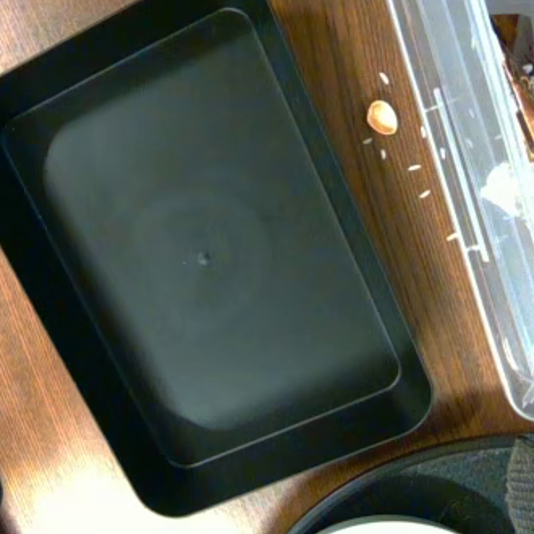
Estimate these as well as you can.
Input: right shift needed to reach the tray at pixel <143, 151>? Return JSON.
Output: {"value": false}
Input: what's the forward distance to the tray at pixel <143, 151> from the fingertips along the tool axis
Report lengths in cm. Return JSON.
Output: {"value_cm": 24.5}
